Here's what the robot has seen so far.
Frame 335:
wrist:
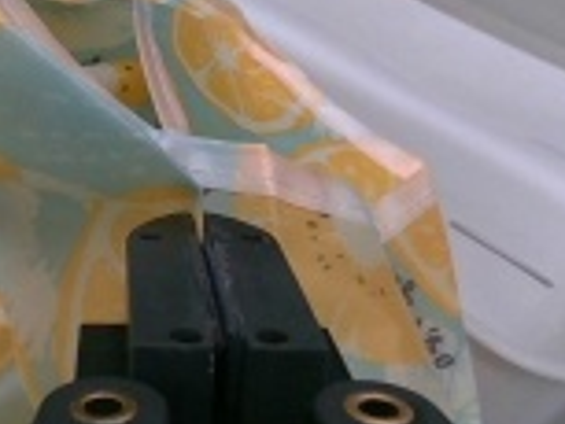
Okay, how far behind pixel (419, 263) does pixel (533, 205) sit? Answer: 15.3 cm
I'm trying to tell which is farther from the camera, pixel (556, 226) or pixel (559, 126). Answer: pixel (559, 126)
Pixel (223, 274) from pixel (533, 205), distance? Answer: 20.9 cm
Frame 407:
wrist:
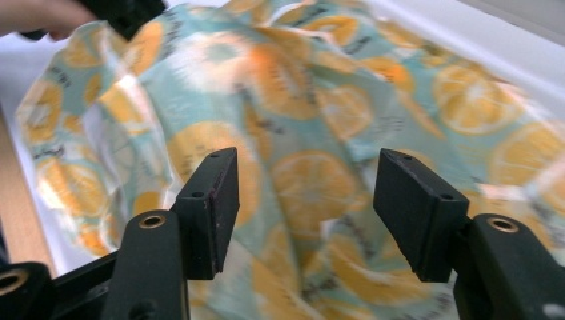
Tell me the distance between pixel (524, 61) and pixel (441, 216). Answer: 26.7 cm
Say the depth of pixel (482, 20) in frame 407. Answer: 29.2 cm
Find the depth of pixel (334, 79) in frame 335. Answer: 31.5 cm
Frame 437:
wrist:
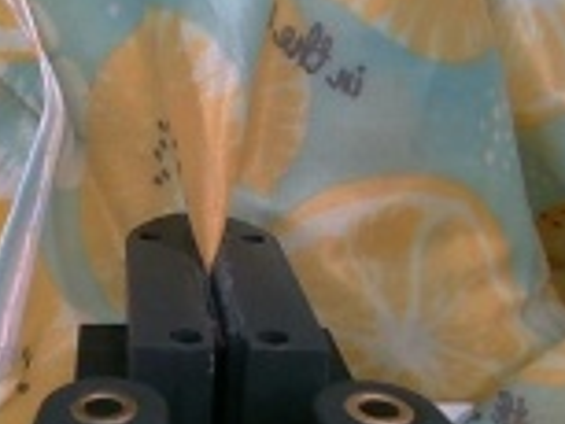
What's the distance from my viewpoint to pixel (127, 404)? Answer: 7.1 cm
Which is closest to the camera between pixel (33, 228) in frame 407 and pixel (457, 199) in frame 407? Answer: pixel (457, 199) in frame 407
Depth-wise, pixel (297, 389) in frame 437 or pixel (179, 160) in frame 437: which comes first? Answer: pixel (297, 389) in frame 437
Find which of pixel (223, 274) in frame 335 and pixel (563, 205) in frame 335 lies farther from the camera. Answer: pixel (563, 205) in frame 335
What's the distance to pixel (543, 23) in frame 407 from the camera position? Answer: 27.4 cm
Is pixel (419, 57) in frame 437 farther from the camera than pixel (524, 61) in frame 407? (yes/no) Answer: no
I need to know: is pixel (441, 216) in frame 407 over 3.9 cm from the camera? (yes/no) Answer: yes
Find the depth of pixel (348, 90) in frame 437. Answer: 14.0 cm
